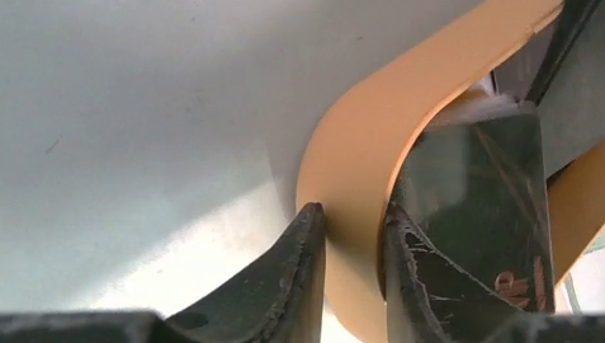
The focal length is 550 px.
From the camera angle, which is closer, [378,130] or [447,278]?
[447,278]

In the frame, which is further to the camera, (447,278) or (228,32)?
(228,32)

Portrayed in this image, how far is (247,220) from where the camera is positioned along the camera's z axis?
163 millimetres

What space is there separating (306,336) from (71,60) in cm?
8.0

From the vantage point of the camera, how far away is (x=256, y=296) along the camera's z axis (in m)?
0.086

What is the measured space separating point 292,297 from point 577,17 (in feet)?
0.387

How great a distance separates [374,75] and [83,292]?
10.0cm

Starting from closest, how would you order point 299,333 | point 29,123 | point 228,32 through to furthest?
point 299,333
point 29,123
point 228,32

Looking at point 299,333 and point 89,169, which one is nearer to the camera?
point 299,333

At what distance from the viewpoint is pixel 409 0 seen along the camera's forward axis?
0.182 meters

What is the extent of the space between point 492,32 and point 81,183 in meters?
0.120

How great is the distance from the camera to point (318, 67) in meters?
0.166

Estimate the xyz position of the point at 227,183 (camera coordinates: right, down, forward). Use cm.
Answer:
(-2.0, 0.3, 15.6)

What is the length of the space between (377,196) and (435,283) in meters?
0.046

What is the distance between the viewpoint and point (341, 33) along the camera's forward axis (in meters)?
0.168

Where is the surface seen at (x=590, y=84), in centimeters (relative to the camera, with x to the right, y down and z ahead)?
(8.7, -2.6, 15.6)

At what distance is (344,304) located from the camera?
0.513 feet

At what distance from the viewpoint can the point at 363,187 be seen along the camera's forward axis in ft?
0.449

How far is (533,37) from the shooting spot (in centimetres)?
16.8

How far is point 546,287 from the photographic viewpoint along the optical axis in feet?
0.531

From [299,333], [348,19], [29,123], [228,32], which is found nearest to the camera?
[299,333]

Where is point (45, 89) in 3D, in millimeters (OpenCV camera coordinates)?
(-55, -18, 124)
